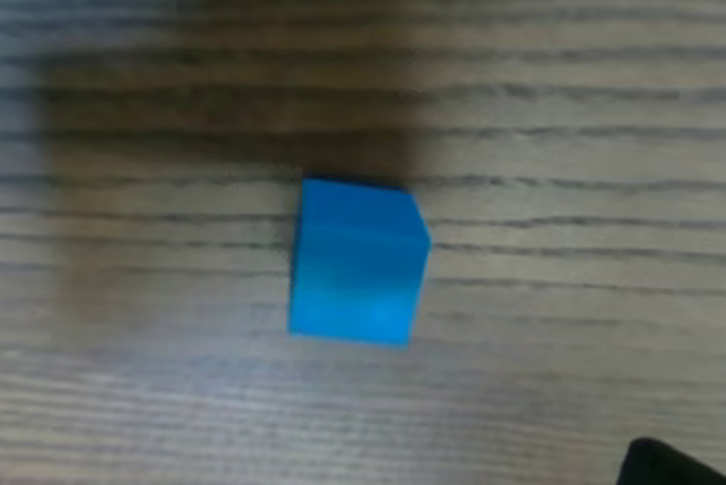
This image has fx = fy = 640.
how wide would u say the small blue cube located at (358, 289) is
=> Approx. 2.7 centimetres
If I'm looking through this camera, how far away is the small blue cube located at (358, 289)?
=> Approx. 13.5 centimetres
